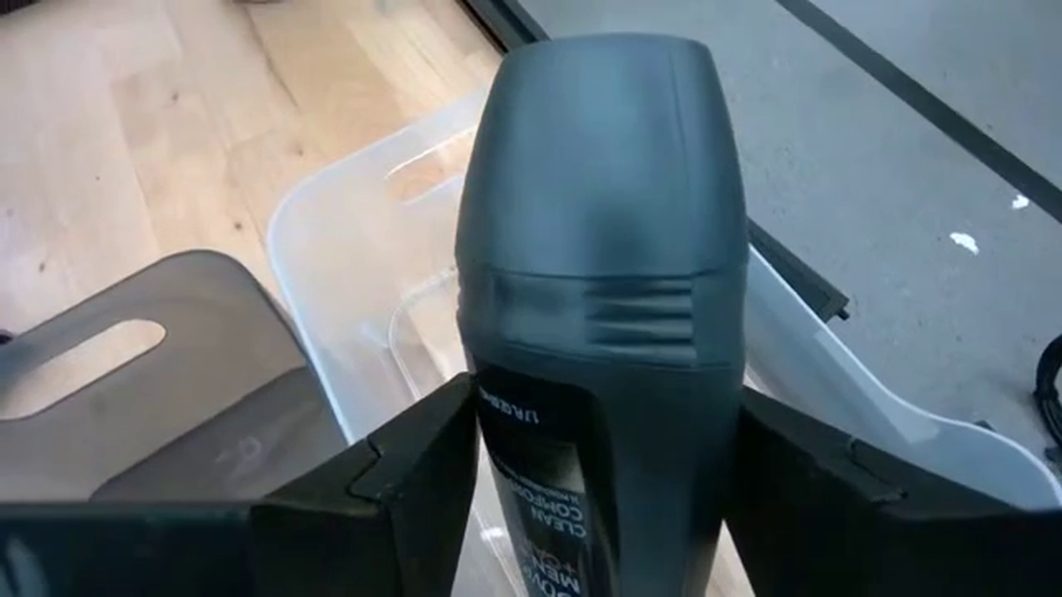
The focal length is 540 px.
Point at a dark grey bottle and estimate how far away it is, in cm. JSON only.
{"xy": [603, 246], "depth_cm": 7.1}
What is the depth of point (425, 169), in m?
0.25
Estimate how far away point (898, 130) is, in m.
1.19
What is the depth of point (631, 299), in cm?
7.1
